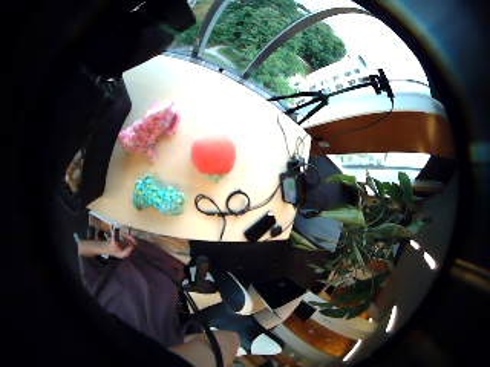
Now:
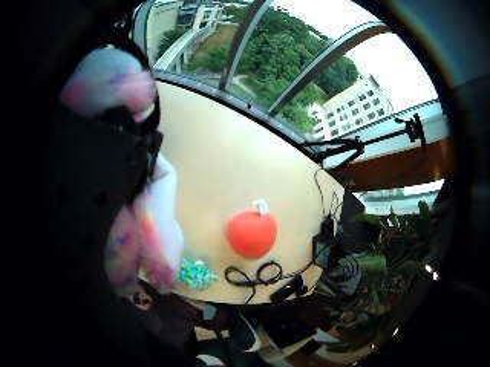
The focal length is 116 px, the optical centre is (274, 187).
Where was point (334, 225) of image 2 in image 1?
[300, 165]
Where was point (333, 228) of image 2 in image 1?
[299, 168]
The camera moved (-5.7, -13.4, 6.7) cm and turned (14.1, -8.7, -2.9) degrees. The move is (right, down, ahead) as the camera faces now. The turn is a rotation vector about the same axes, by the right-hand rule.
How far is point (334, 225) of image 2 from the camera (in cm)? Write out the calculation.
In image 1: (300, 165)
Lens distortion: too large to triangulate
Depth by eye ≈ 43.6 cm
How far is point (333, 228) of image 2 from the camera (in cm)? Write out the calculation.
In image 1: (299, 168)
Lens distortion: too large to triangulate
Depth by eye ≈ 43.1 cm
